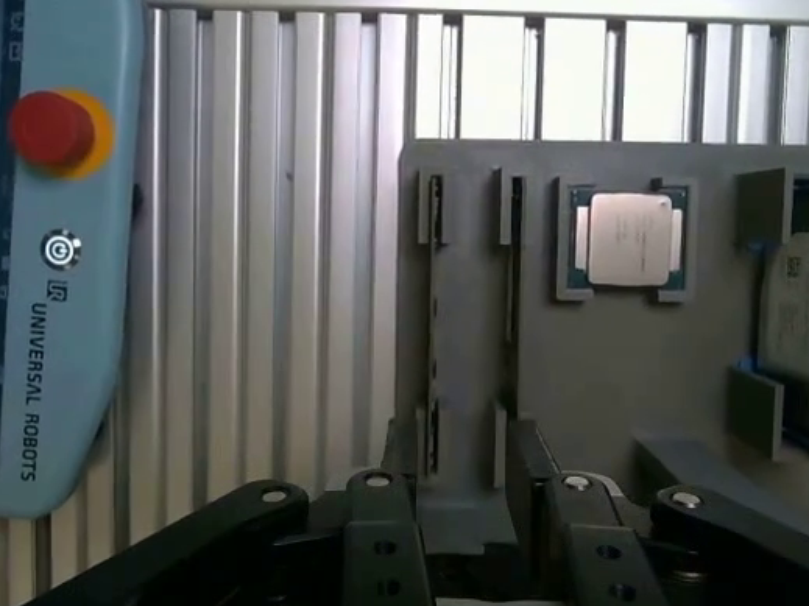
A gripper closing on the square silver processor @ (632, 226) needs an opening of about 4 cm.
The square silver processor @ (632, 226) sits 28 cm from the camera.
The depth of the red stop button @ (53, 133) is 24 cm.
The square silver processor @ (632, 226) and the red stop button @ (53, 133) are 25 cm apart.
